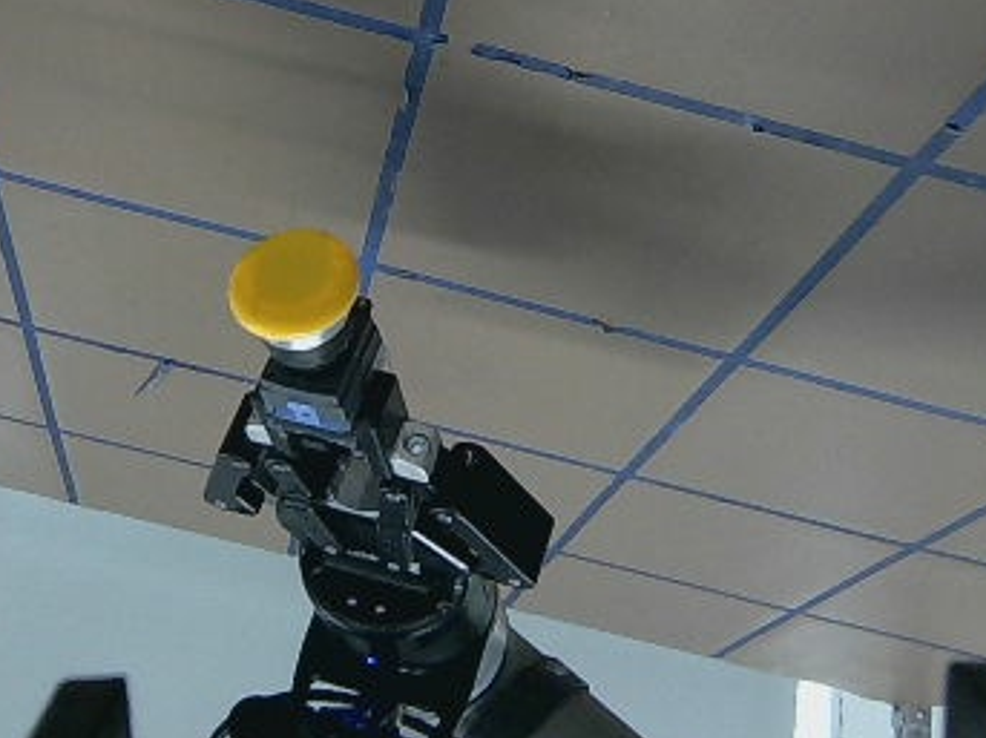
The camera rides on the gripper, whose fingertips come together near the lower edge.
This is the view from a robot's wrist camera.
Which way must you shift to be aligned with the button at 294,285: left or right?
Left for the button at 294,285.

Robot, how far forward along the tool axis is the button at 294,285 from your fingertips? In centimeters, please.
About 25.8 cm along the axis.

